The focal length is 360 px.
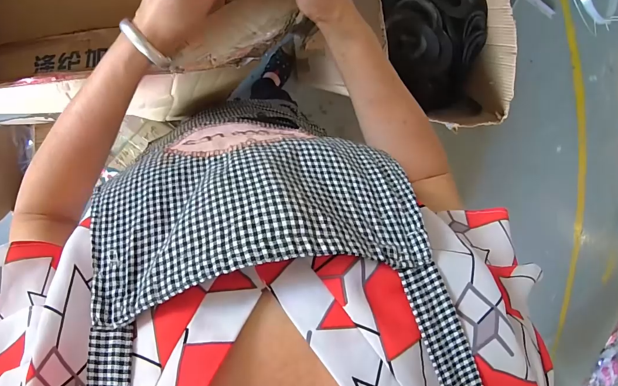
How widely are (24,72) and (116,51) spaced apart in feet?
1.13

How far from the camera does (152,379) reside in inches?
5.72

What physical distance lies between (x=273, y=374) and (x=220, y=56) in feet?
1.08

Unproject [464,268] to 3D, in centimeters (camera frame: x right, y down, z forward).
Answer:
(9.4, 4.3, 19.9)

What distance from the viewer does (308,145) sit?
0.789 ft

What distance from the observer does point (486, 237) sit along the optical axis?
0.27 m

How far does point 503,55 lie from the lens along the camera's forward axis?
72.7cm

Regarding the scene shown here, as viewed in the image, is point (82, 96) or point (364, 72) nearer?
point (82, 96)

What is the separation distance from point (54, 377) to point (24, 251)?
0.12 metres

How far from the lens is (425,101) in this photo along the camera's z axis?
801 mm

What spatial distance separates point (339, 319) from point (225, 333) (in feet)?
0.20

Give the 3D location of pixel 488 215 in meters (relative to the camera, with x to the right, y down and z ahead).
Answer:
(0.155, 0.017, 0.284)

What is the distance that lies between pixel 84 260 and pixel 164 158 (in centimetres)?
8.9

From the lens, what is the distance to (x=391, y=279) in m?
0.19

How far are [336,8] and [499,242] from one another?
22.3cm

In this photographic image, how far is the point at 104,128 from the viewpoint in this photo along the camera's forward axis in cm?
26.5

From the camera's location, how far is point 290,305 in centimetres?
18.4

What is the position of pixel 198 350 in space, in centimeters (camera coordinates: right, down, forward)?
(-5.1, 7.6, 15.7)

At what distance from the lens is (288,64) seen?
1199 millimetres
